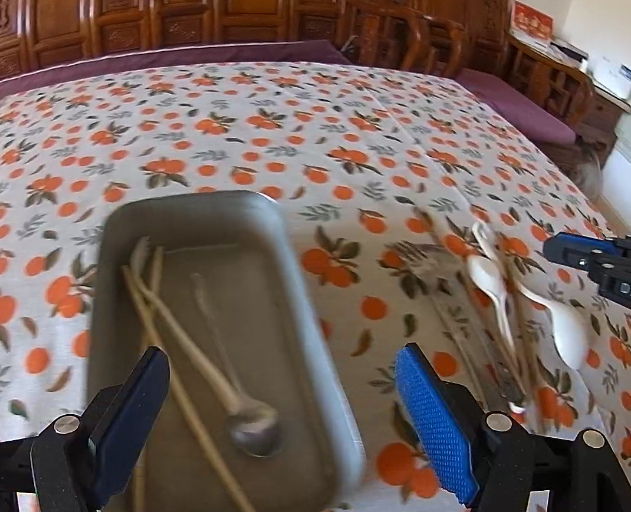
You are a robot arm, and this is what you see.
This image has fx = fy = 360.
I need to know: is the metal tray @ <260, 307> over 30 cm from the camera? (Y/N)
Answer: N
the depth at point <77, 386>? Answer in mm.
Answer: 183 mm
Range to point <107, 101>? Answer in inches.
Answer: 17.7 in
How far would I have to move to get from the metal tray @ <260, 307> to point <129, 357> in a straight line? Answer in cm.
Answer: 9.6 cm
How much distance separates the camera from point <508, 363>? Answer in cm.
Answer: 24.0 cm
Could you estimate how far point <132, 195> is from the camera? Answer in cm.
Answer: 31.0 cm
